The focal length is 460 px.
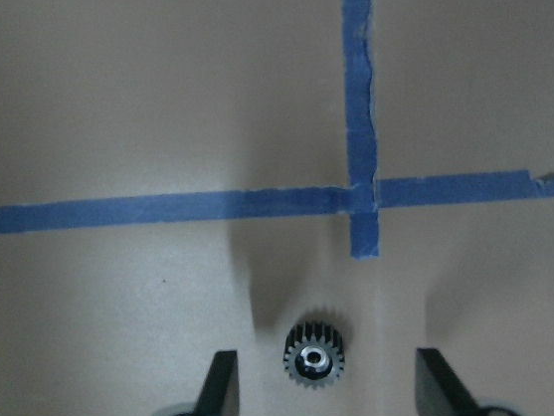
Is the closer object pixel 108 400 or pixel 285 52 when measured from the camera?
pixel 285 52

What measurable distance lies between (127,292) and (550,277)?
15.1cm

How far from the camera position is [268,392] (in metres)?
0.178

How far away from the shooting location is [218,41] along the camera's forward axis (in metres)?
0.148

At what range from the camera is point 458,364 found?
0.170 m

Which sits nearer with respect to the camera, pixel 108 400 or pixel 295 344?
pixel 295 344

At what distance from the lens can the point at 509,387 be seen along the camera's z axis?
0.170 m

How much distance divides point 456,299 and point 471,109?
0.066 m

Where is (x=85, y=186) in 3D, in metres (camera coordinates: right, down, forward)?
(-0.067, -0.007, 0.163)

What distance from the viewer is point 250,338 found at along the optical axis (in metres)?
0.173

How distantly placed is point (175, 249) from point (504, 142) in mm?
118

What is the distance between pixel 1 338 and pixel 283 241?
117mm

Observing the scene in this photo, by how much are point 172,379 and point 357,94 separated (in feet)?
0.415

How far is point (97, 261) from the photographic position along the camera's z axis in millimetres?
170

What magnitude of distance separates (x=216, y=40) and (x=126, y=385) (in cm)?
13.3

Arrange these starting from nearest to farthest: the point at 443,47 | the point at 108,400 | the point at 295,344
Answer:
the point at 443,47 < the point at 295,344 < the point at 108,400

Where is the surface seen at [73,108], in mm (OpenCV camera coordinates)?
(-68, -33, 157)

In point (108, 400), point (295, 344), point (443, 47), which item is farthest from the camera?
point (108, 400)

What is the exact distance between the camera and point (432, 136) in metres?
0.150

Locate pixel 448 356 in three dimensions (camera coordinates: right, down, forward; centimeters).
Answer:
(6.3, 5.5, 16.9)

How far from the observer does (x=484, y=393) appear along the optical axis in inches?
6.76

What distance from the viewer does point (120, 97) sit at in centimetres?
15.5
